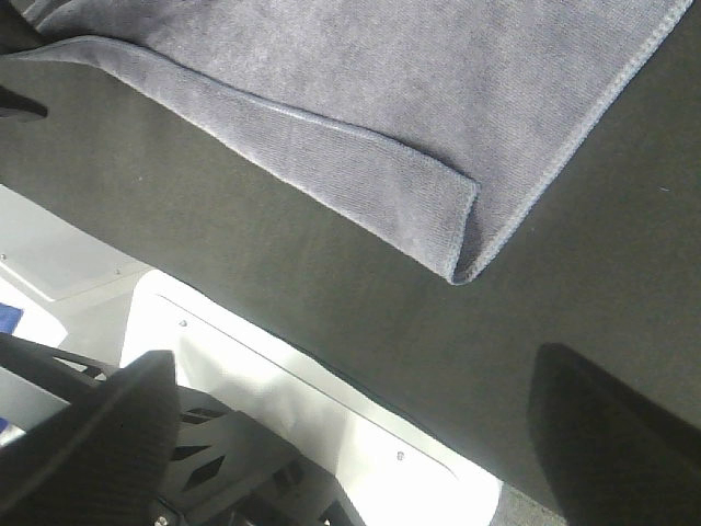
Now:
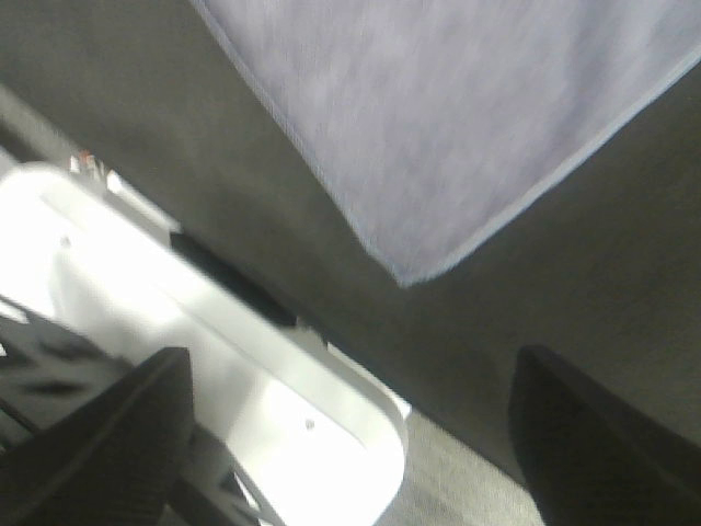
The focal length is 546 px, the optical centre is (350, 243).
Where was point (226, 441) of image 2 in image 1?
[335, 474]
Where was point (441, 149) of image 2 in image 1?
[392, 246]
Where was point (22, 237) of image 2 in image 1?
[155, 325]
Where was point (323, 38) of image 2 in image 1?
[285, 178]
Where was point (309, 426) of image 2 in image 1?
[400, 457]
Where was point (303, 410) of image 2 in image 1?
[393, 443]
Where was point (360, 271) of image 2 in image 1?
[357, 350]
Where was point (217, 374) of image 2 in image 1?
[315, 417]
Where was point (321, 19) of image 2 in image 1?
[280, 164]
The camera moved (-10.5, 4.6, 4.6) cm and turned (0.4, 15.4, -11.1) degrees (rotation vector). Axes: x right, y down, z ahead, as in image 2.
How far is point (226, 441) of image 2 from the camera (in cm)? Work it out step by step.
Match in image 1: (335, 474)
Lens distortion: small
Corrected for the turn = (335, 474) rotated by (-0.4, -15.4, 11.1) degrees = (135, 469)
Shift in x = 135 - 226 = -91 px
Pixels from centre = 135 - 350 = -215 px
Depth = (focal length × move right - pixels from centre × move ahead) / shift = (546 × (-10.5) - (-215) × 4.6) / (-91) = (-5733 - (-989)) / (-91) = -4744 / (-91) = 52.1 cm
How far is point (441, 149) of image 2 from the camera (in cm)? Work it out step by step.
Match in image 1: (392, 246)
Lens distortion: small
Corrected for the turn = (392, 246) rotated by (-0.4, -15.4, 11.1) degrees = (243, 244)
Shift in x = 243 - 441 = -198 px
Pixels from centre = 243 - 350 = -107 px
Depth = (focal length × move right - pixels from centre × move ahead) / shift = (546 × (-10.5) - (-107) × 4.6) / (-198) = (-5733 - (-492.2)) / (-198) = -5240.8 / (-198) = 26.5 cm
